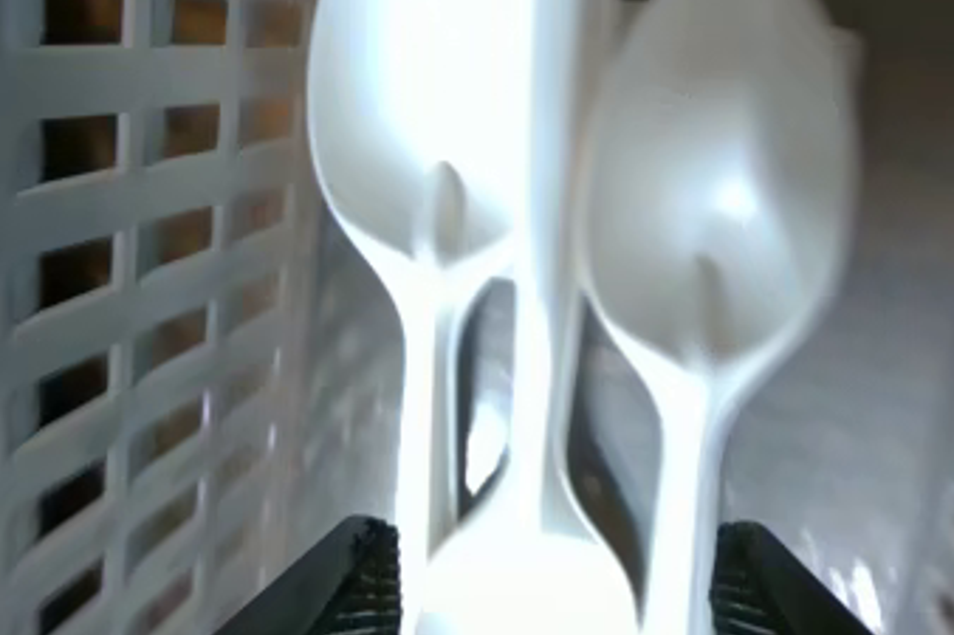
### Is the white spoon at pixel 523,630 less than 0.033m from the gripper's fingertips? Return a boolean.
false

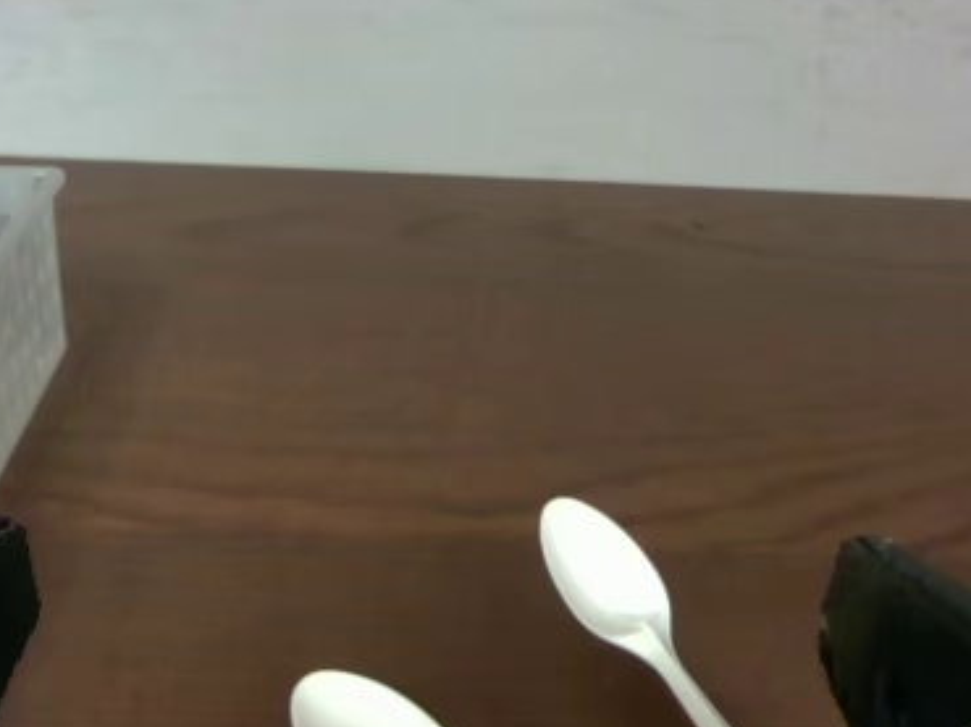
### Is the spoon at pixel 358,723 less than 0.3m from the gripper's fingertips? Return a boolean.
true

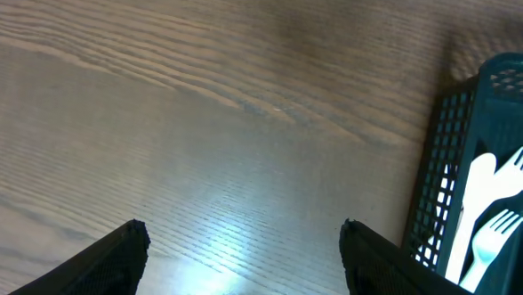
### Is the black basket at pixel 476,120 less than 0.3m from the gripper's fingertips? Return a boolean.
true

